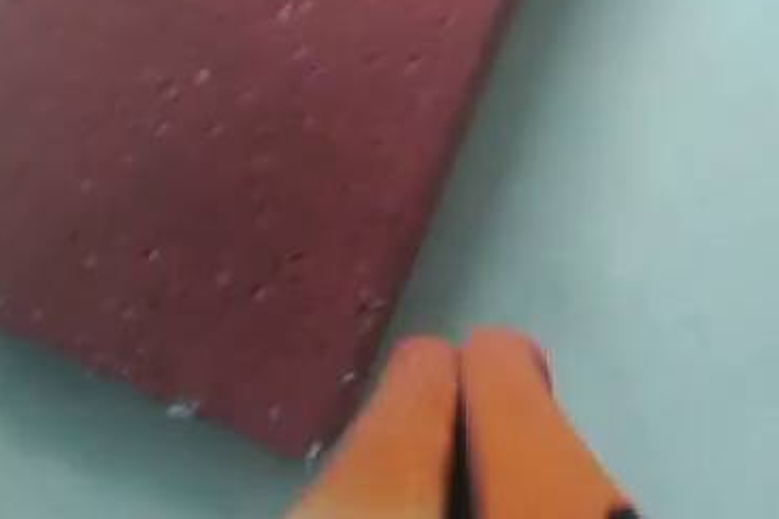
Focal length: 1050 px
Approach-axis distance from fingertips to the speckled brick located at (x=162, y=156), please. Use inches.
4.5 in
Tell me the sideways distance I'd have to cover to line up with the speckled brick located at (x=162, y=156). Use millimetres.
left by 66 mm
